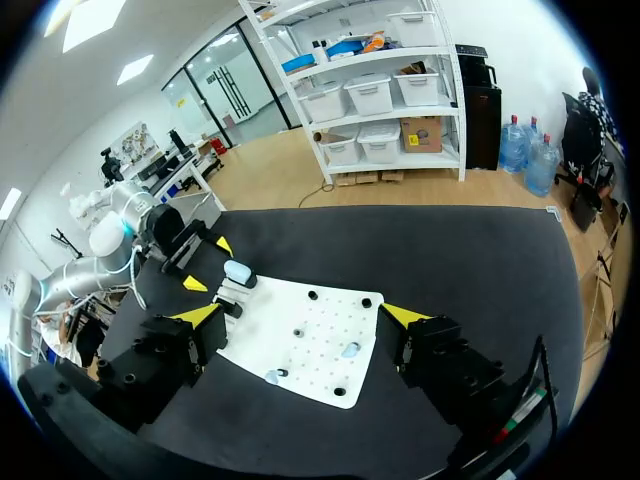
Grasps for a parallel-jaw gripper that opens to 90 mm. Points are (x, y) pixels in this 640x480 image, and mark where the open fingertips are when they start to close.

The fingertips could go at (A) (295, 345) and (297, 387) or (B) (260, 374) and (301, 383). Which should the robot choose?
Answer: B

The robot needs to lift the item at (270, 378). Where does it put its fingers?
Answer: [[278, 397], [279, 356]]

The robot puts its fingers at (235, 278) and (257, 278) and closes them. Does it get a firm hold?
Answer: No

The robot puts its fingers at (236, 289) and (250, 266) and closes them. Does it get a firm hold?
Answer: Yes

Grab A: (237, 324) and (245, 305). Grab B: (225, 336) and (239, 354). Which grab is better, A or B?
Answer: A

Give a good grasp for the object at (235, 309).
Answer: [[241, 304], [242, 326]]

